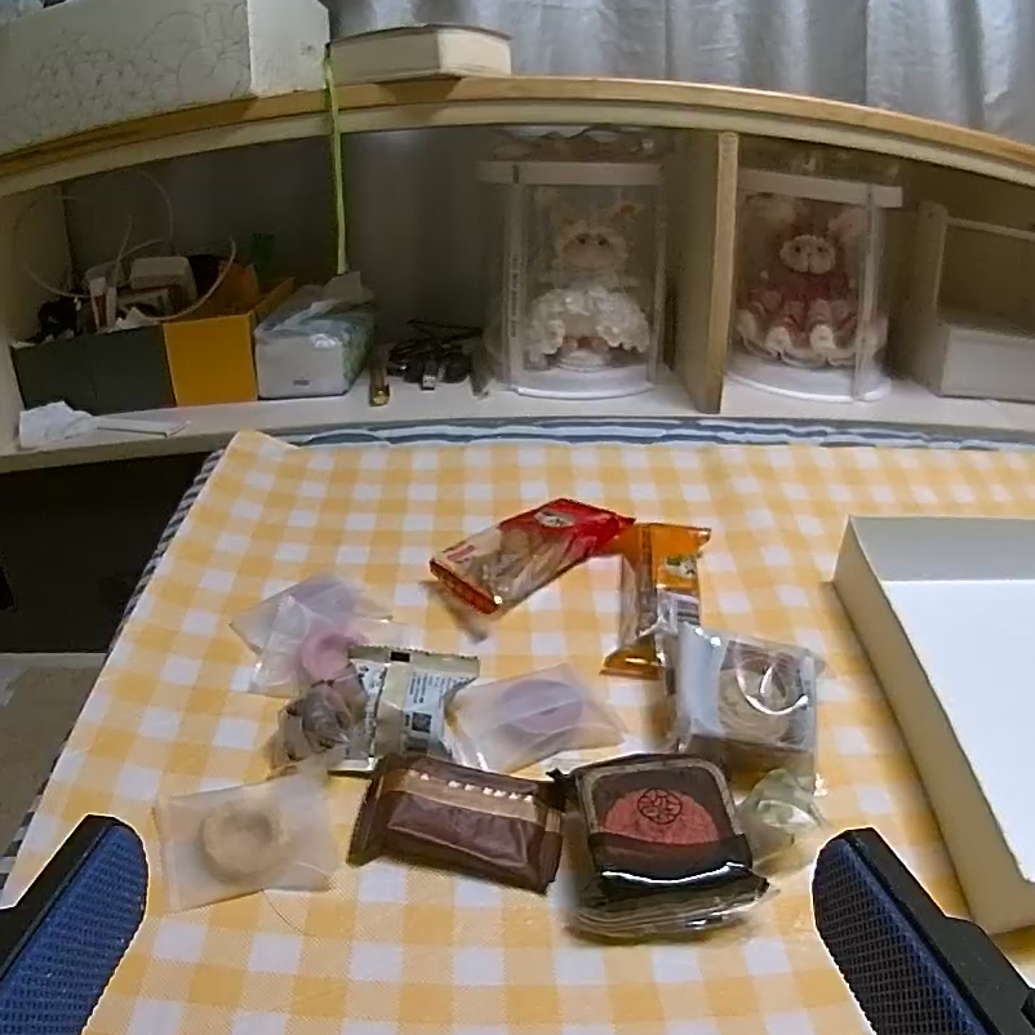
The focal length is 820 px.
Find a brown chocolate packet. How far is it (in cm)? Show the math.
Pixel: (460, 817)
Endpoints: (362, 804), (562, 838)
Apparent size = sqrt((562 - 362)^2 + (838 - 804)^2) = 203 px
Actual size ≈ 8.6 cm
Distance from the camera = focal length * actual size / apparent size = 820 * 8.6 / 203 = 34.7 cm
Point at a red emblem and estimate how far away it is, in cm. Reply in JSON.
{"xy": [660, 814], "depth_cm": 31.9}
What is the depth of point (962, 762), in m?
0.315
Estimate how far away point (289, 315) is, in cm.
69.2
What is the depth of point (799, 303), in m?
0.690
